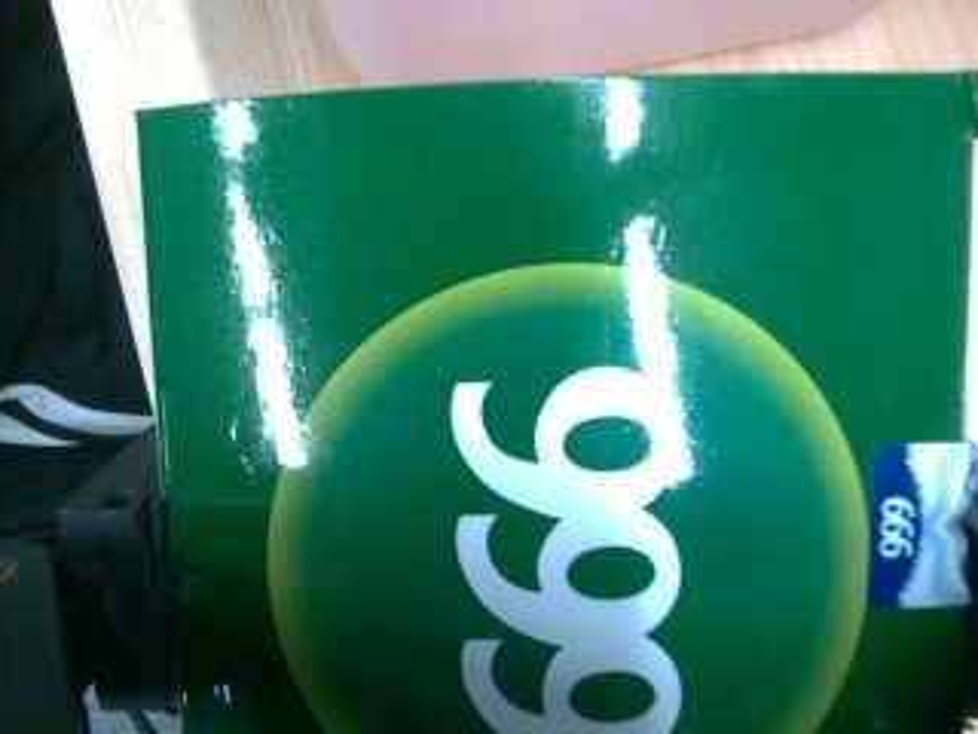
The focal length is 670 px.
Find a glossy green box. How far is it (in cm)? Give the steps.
Location: (557, 313)
Opposite edges: (160, 402), (961, 402)
Size in the image = 961 - 160 = 801 px
Actual size ≈ 8.0 cm
Distance from the camera = focal length · actual size / size in the image = 670 · 8.0 / 801 = 6.7 cm
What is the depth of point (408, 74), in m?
0.178
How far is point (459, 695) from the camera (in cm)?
6.7
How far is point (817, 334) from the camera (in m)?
0.063
